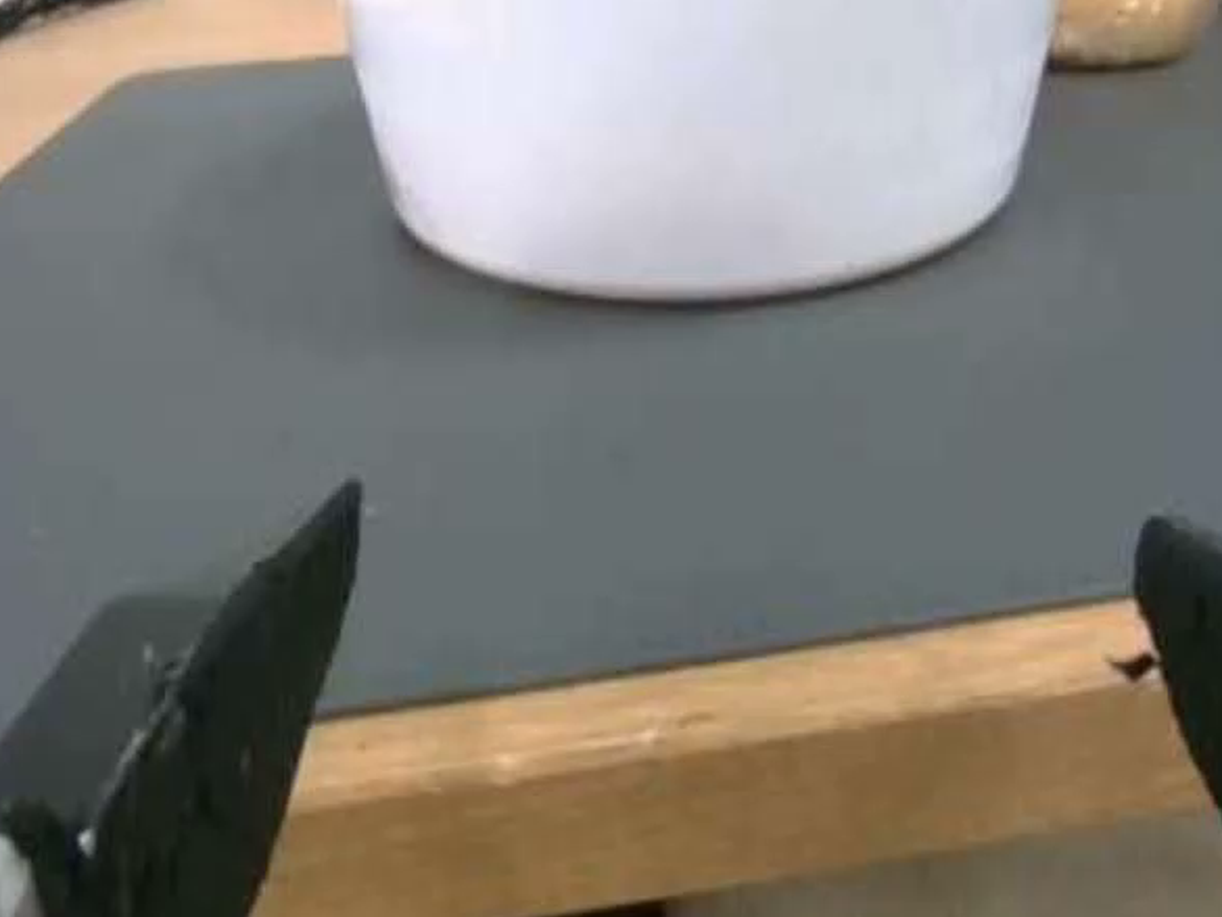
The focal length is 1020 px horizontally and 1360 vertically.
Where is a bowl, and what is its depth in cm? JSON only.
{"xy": [709, 24], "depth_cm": 21.1}
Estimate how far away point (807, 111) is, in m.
0.223
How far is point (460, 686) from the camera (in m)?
0.156
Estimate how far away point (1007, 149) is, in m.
0.264
